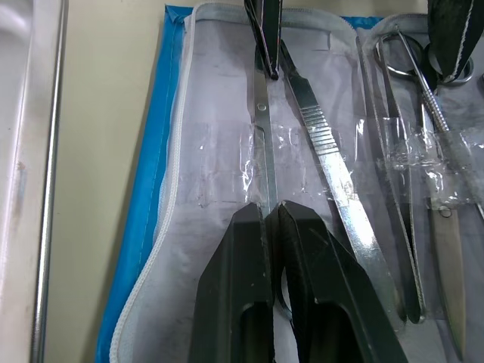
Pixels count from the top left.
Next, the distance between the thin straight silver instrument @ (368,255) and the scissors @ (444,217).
~0.035 m.
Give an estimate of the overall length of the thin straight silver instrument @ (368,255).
~0.122 m.
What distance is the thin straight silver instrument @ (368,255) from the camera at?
~0.093 m.
